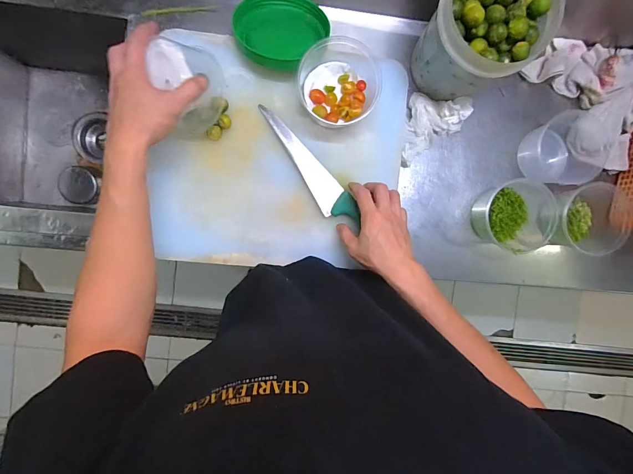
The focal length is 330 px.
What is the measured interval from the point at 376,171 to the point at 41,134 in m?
0.74

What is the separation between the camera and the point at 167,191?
0.49 meters

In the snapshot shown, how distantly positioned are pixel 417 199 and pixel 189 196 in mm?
368

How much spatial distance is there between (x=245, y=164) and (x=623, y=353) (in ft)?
5.63

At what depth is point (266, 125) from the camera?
50.5 cm

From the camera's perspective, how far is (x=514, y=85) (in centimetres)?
56.3

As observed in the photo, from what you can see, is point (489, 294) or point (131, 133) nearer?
point (131, 133)

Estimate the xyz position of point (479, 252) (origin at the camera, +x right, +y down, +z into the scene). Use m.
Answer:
(0.286, 0.027, 0.581)

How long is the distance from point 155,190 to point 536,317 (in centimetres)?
153.3

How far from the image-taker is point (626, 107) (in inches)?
20.97

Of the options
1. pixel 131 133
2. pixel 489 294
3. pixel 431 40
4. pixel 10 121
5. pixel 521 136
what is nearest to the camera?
pixel 131 133

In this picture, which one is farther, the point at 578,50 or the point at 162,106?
the point at 578,50

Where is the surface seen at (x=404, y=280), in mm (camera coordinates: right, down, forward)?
(113, 56, 428)

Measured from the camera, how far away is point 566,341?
4.463 ft

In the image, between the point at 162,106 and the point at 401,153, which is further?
the point at 401,153

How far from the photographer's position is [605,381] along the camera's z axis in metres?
1.38

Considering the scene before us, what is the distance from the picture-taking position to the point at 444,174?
0.56 metres

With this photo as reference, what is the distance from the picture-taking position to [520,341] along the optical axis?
4.615 feet

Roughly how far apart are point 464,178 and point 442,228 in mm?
94

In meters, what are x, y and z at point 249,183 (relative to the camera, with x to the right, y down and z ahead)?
(-0.103, -0.082, 0.511)

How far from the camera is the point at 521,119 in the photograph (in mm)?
567

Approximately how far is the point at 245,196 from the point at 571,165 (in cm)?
54.6

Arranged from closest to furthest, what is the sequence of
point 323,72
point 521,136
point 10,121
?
point 323,72
point 521,136
point 10,121
